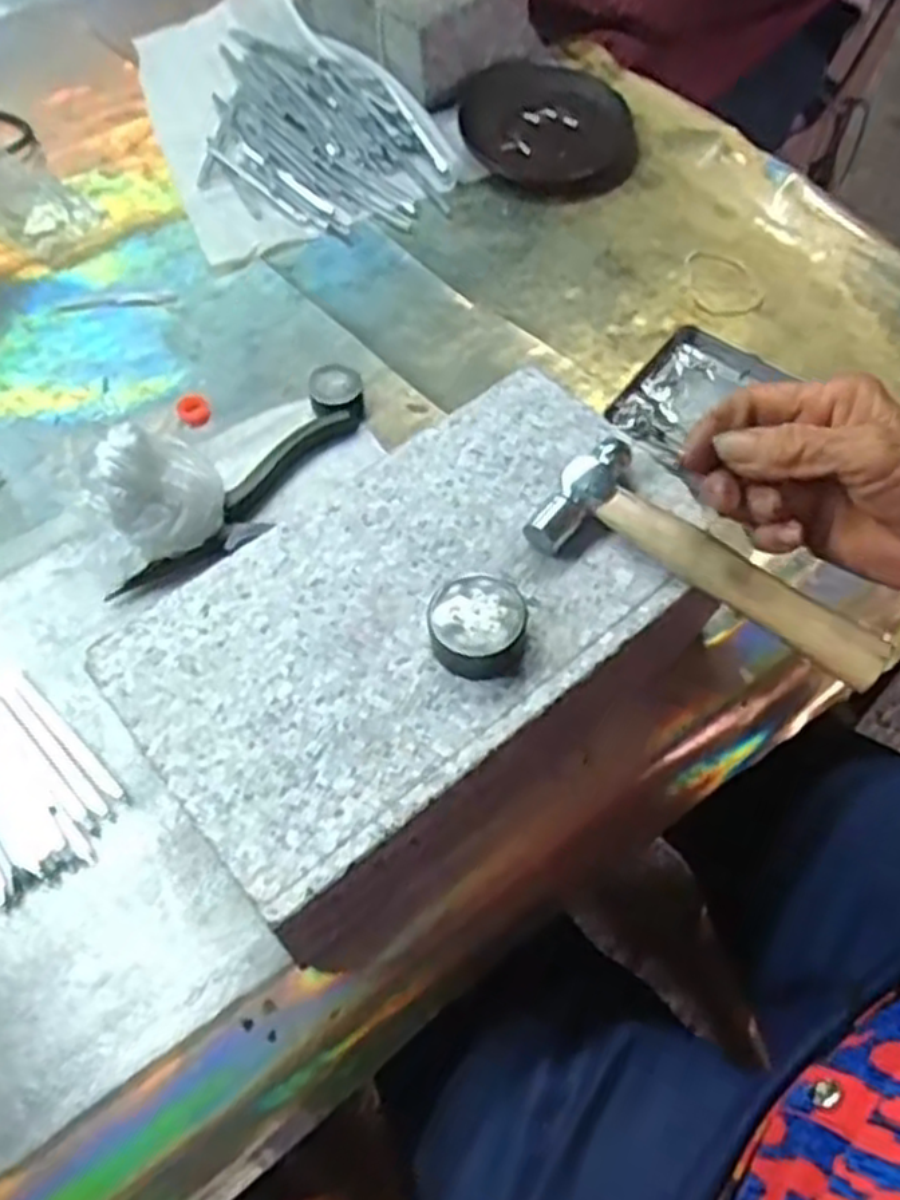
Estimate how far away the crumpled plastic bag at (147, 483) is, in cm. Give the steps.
Edge pixels: (109, 429), (214, 535)
True size across the view ≈ 7.4 cm
Size in the image = √((214 − 109)² + (535 − 429)²) = 149 px
Focal length ≈ 950 px
Depth = focal length × true size ÷ size in the image = 950 × 7.4 ÷ 149 = 47.2 cm
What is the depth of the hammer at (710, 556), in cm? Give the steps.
Edge pixels: (563, 469), (863, 692)
True size across the view ≈ 15.4 cm
Size in the image = √((863 − 563)² + (692 − 469)²) = 374 px
Depth = focal length × true size ÷ size in the image = 950 × 15.4 ÷ 374 = 39.1 cm
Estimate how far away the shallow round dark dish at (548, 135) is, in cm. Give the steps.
Edge pixels: (458, 124), (634, 124)
True size across the view ≈ 12.3 cm
Size in the image = 634 − 458 = 176 px
Depth = focal length × true size ÷ size in the image = 950 × 12.3 ÷ 176 = 66.4 cm
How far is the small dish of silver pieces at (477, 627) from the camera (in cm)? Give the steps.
Edge pixels: (477, 574), (477, 680)
True size across the view ≈ 4.2 cm
Size in the image = 680 − 574 = 106 px
Depth = focal length × true size ÷ size in the image = 950 × 4.2 ÷ 106 = 37.6 cm
